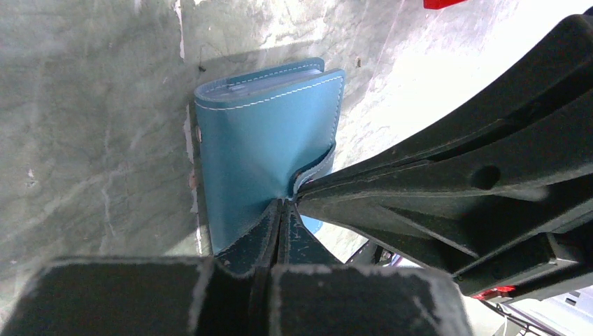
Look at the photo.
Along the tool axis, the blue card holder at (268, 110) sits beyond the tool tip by 10 millimeters.
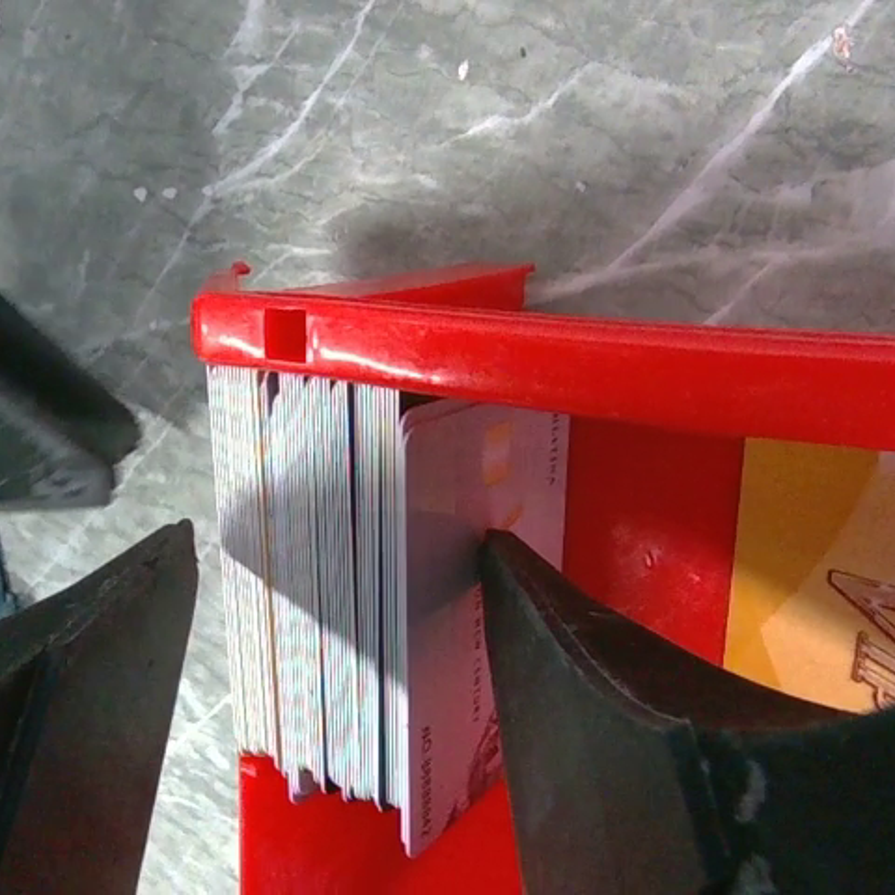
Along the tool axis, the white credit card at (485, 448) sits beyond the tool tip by 8 millimeters.
